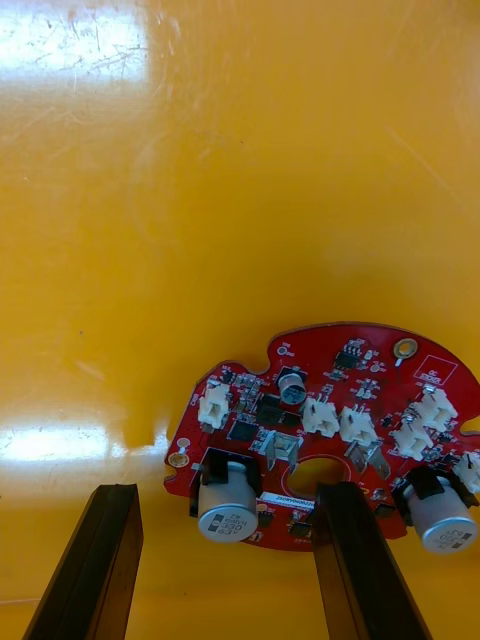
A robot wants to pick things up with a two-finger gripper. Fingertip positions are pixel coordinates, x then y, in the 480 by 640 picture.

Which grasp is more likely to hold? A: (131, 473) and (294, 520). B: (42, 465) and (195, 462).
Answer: A

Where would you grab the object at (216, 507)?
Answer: [[152, 490], [297, 485]]

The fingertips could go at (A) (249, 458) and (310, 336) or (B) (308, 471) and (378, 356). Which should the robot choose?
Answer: B

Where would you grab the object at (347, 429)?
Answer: [[311, 454], [362, 375]]

